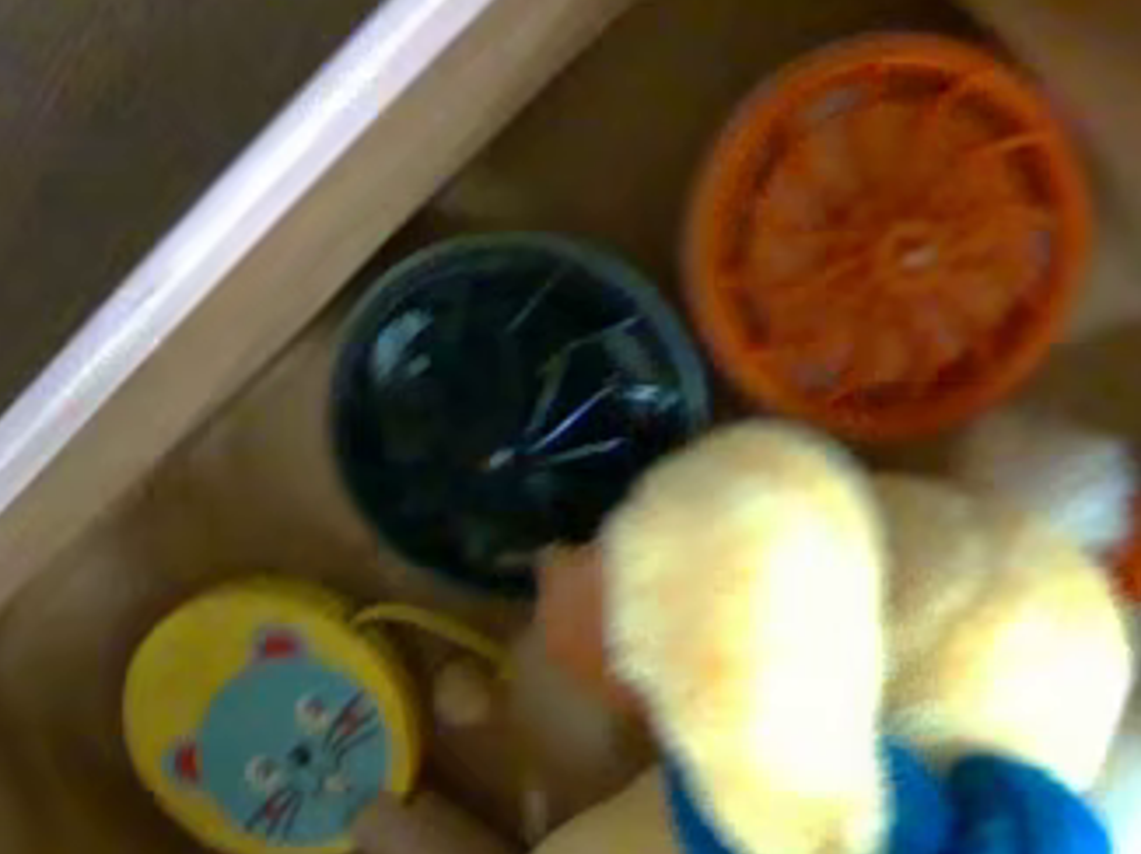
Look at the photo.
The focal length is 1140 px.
Input: Suppose the orange disc at (894, 204) is to be moved into the yellow disc at (271, 712)'s column of the photo. Is the needed shift toward the left?
Output: yes
Input: Is pulling the yellow disc at (271, 712) to the left in the photo a way to move it away from the orange disc at (894, 204)?
Output: yes
Input: Sliding a ruler held flat across the picture from its top edge downward, which of the orange disc at (894, 204) or the yellow disc at (271, 712) does the ruler reach first?
Output: the orange disc
